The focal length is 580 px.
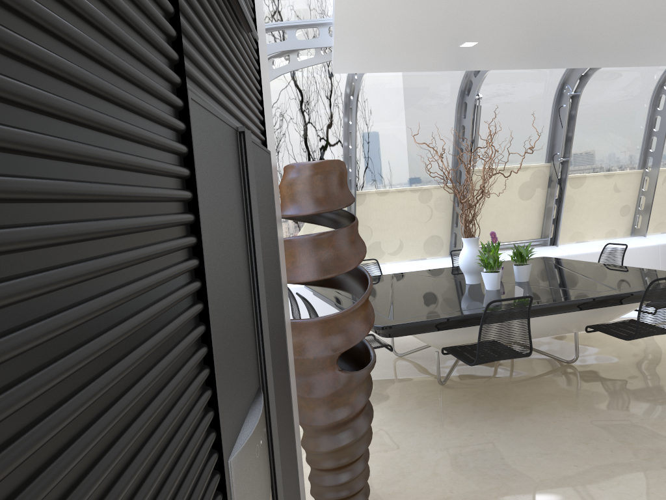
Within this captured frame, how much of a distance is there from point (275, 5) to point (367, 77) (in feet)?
7.84

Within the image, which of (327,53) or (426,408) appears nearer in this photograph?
(426,408)

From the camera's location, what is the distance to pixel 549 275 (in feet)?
18.1

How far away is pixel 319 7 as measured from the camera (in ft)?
15.9

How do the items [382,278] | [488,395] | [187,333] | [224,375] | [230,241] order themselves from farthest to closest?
[382,278], [488,395], [230,241], [224,375], [187,333]

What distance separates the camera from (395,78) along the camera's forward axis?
704 cm

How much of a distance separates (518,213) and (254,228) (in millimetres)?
7574

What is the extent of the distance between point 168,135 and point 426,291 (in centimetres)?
458

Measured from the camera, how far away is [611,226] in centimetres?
881

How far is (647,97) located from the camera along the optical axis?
325 inches

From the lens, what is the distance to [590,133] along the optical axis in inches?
324

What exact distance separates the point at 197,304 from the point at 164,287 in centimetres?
13

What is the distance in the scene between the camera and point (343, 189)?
2.76 metres

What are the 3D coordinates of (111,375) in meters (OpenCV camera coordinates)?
(-0.18, 0.10, 0.47)

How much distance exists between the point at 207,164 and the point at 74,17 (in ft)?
1.41

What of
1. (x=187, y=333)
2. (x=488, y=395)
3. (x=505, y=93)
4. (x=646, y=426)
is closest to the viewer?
(x=187, y=333)

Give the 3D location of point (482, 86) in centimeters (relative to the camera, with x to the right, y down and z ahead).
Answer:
(193, -211, 745)

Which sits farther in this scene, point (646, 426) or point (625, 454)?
point (646, 426)

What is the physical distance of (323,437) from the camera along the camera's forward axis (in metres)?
2.80

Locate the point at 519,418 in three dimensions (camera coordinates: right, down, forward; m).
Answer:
(1.32, 1.19, 4.09)

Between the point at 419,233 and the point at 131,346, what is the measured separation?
24.8ft

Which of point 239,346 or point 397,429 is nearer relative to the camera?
point 239,346

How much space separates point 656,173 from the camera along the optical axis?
27.6ft
